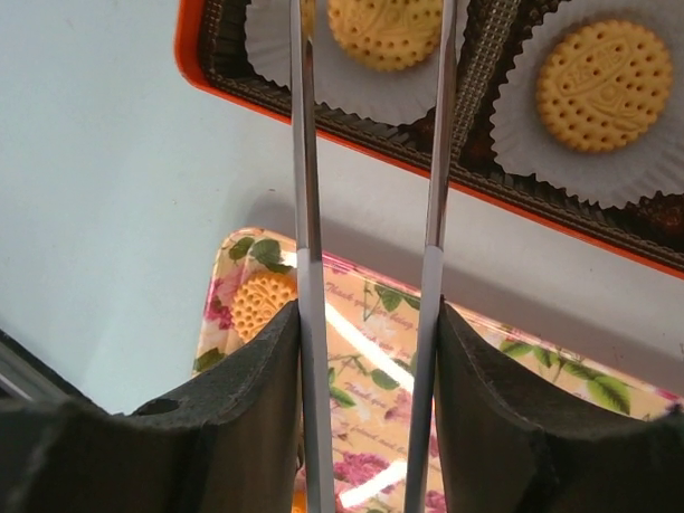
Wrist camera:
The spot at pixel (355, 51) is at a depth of 20.1 cm.
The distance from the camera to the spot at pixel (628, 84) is 17.4 cm.
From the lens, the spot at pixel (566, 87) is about 17.9 cm away.
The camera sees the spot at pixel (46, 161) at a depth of 29.3 cm.
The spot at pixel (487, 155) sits 18.4 cm from the camera.
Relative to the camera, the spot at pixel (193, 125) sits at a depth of 25.5 cm.
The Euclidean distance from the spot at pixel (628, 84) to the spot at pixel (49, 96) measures 29.1 cm.
